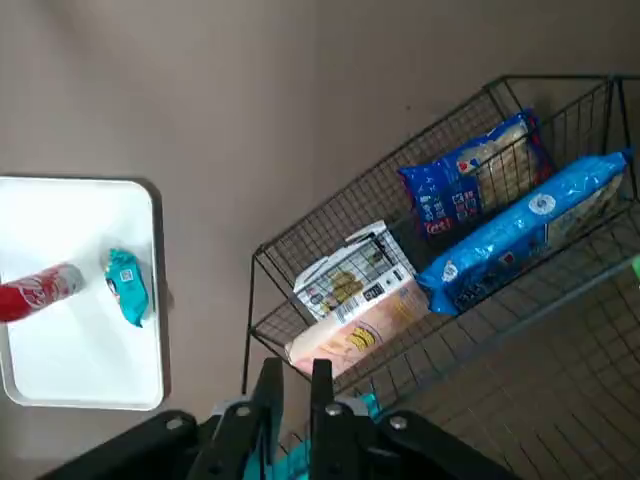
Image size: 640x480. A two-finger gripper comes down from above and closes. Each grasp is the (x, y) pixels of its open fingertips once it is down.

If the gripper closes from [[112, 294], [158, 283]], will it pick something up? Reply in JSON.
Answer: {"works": true}

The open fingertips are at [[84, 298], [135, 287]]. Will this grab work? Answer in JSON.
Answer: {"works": false, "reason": "finger_hits_object"}

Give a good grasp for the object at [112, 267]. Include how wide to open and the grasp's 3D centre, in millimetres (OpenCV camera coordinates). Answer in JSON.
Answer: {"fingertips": [[107, 288], [158, 279]], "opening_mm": 83, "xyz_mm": [-287, 65, 586]}

